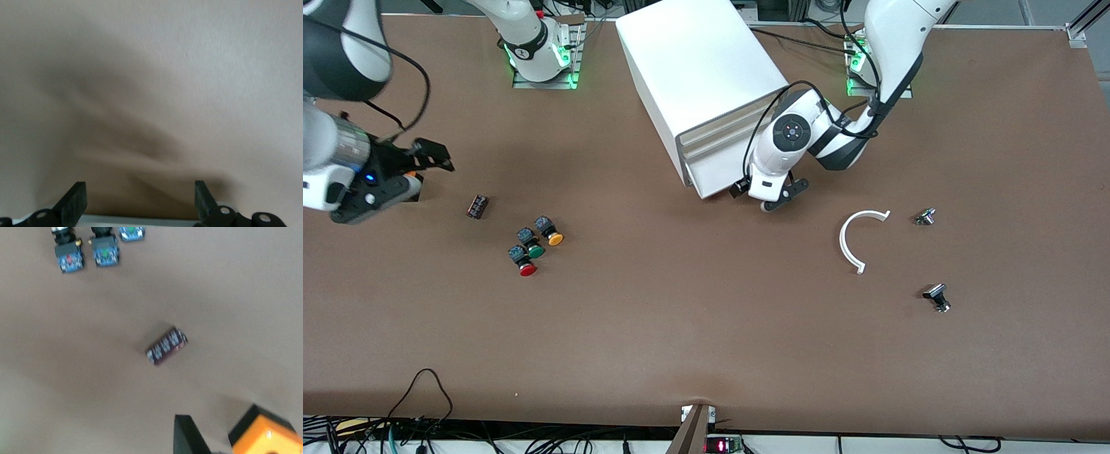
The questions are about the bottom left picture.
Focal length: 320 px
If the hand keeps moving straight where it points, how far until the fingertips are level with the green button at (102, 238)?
Roughly 295 millimeters.

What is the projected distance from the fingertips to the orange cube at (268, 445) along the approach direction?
Around 284 millimeters to go.

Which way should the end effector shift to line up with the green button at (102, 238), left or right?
My answer: right.

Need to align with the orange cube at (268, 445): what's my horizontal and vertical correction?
256 millimeters to the right and 181 millimeters down should do it.

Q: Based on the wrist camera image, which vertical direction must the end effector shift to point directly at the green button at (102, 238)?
Shift up, then it points at the green button at (102, 238).

